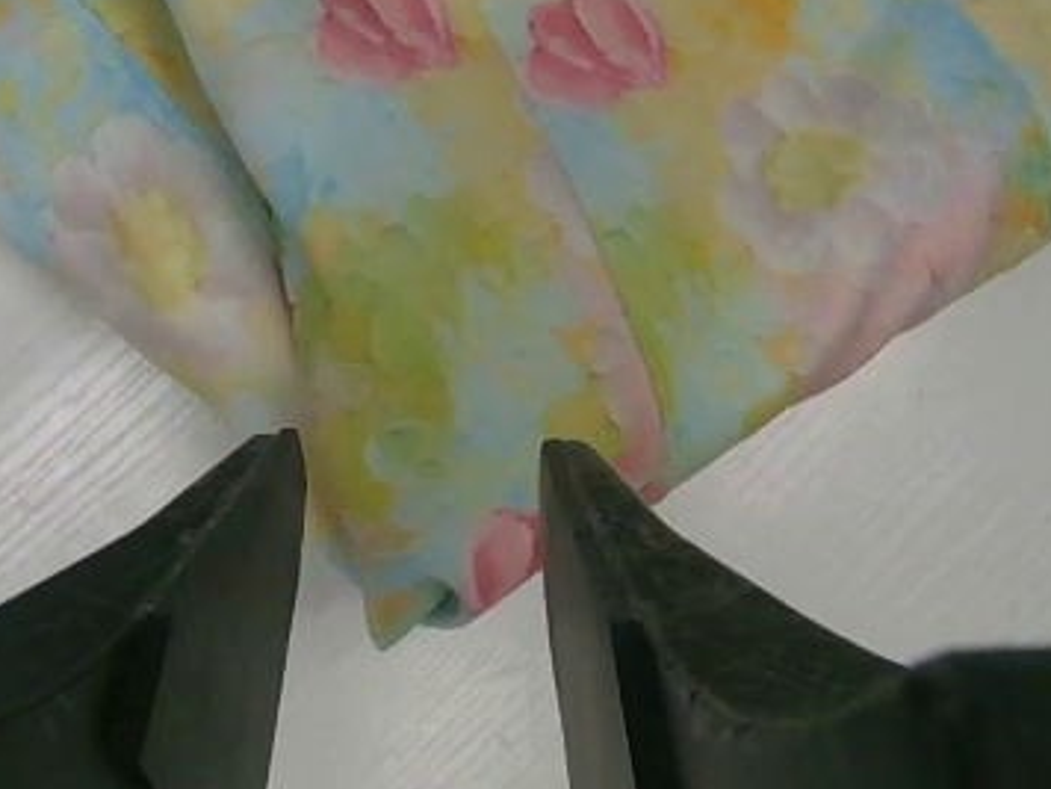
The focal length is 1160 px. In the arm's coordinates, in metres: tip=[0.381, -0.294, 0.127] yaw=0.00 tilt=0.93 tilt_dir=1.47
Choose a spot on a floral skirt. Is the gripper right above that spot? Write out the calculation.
Floral skirt: pixel (633, 110)
Going straight down, the gripper lands at: (383, 433)
Offset right in the image ≈ 0.051 m
Offset up in the image ≈ 0.064 m
Image right, in the arm's axes = (cos(yaw), sin(yaw)) = (cos(0.00), sin(0.00)) = (1.000, 0.000)
Image up, in the arm's axes = (-sin(yaw), cos(yaw)) = (0.000, 1.000)
Move = offset right × image right + offset up × image up = 0.051 × (1.000, 0.000) + 0.064 × (0.000, 1.000) = (0.051, 0.064) m
Target = tip + move = (0.381, -0.294) + (0.051, 0.064) = (0.432, -0.230) m
Length of the move = √(0.051² + 0.064²) = 0.082 m
Lined up (within 0.02 m)? 0.082 ≥ 0.02, so no
